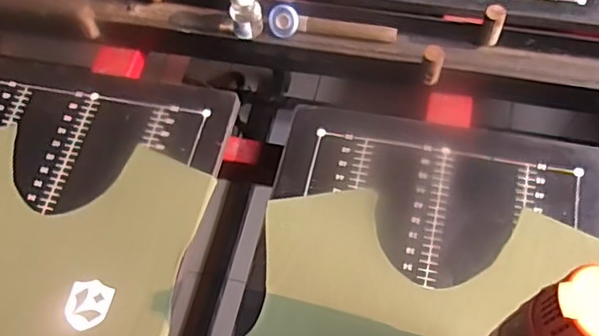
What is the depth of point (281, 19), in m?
0.747
